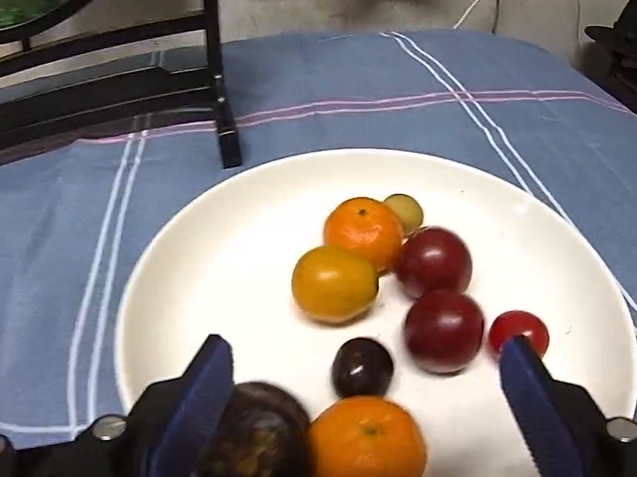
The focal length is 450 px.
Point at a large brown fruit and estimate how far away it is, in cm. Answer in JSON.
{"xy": [256, 459], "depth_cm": 12.3}
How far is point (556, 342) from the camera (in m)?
0.216
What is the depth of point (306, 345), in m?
0.213
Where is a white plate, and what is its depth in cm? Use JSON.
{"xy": [235, 271], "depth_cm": 24.1}
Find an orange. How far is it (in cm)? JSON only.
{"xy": [369, 452], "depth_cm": 13.6}
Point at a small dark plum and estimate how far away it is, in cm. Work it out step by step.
Pixel: (361, 366)
Edge pixels: (331, 367), (393, 367)
Size in the image = 393 - 331 = 62 px
True size ≈ 2.6 cm
Depth = focal length · true size / size in the image = 450 · 2.6 / 62 = 18.9 cm
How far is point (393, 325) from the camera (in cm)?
22.5
